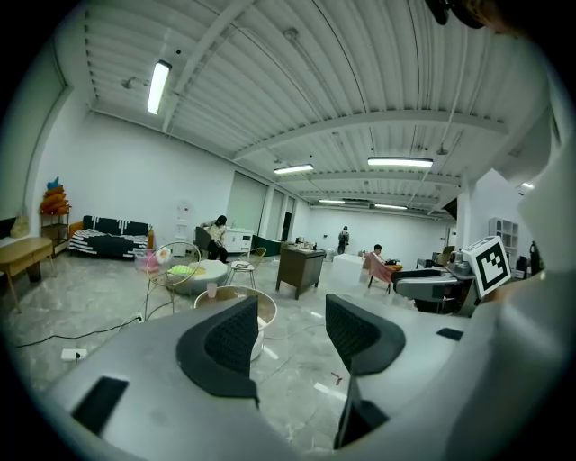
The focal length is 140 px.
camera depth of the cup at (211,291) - 87.0 cm
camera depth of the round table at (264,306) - 103.3 cm
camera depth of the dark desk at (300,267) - 193.9 cm
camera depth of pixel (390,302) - 213.0 cm
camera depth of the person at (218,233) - 246.8 cm
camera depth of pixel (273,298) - 185.0 cm
